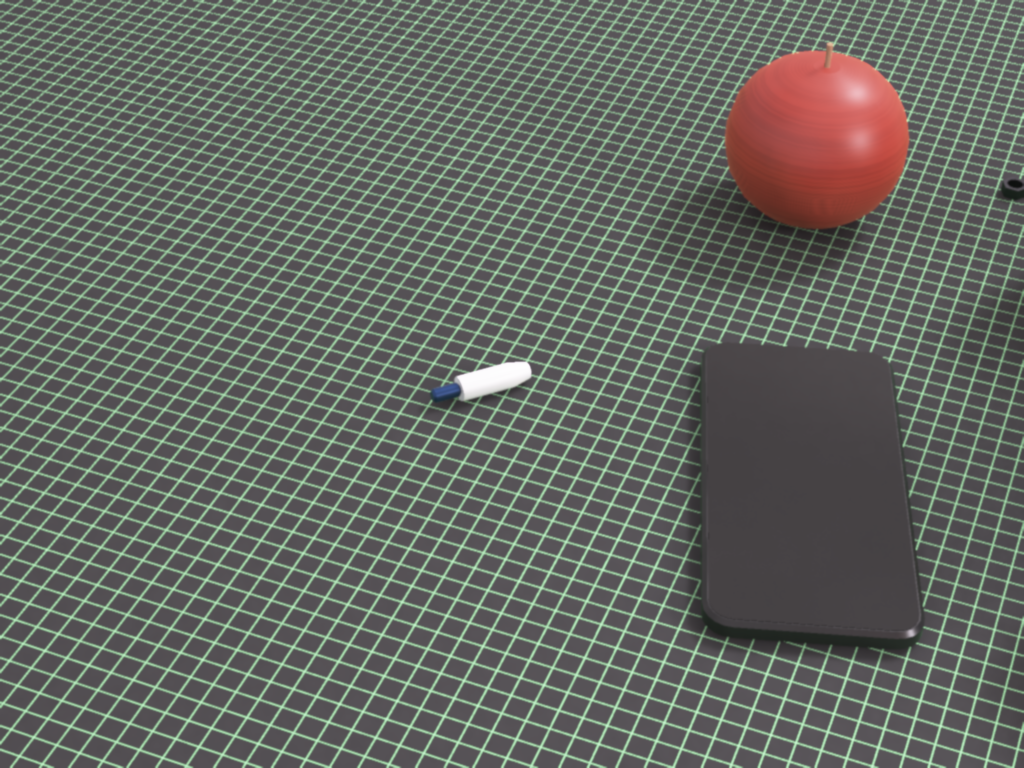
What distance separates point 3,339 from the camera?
2.452 ft

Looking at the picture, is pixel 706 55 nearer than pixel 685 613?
No

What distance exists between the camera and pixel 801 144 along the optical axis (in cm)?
77.4

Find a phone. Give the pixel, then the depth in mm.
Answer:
(805, 499), 677 mm

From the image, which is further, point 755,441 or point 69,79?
point 69,79

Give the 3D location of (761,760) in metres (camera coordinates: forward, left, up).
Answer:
(0.597, -0.076, -0.115)

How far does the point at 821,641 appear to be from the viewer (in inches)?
24.89

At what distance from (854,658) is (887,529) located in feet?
0.182

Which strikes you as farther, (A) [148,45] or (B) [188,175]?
(A) [148,45]

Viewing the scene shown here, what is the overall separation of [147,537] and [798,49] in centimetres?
43.4

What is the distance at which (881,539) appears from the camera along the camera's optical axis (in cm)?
66.2

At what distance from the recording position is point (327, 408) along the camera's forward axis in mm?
721

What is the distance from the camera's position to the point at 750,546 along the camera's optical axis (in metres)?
0.658

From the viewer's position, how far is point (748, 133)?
2.585ft

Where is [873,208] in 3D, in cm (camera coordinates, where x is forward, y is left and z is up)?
(80.4, -14.9, 7.2)

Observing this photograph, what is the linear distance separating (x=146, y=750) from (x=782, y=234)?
1.184ft

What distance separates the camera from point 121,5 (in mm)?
954

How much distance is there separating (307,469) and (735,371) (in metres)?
0.164
